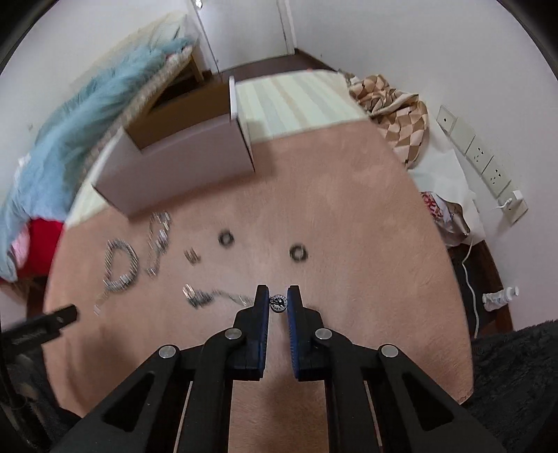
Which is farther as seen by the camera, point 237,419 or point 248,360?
point 237,419

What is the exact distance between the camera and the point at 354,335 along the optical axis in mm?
132

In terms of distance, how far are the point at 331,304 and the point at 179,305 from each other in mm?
123

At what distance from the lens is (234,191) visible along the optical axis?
0.213m

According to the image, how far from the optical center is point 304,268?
6.39 inches

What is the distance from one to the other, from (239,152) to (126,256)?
0.561 feet

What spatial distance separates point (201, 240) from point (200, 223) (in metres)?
0.020

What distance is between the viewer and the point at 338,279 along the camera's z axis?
154 mm

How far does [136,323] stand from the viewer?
16.1 cm

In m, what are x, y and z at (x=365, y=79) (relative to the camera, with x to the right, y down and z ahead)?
(0.328, -0.589, 0.594)

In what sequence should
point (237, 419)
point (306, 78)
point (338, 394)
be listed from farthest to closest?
point (306, 78) → point (237, 419) → point (338, 394)

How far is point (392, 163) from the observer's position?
19.8 centimetres

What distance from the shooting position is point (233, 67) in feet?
5.824

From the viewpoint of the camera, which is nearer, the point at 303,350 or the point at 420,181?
the point at 303,350

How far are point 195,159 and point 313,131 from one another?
0.475ft

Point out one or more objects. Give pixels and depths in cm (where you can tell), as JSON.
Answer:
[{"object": "thick chain", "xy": [120, 267]}, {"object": "box", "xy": [181, 161], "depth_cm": 18.5}, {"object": "thin chain", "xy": [209, 296]}]

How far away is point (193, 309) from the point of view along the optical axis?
0.161m

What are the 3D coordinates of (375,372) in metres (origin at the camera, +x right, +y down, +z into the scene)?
(0.034, 0.047, 0.058)
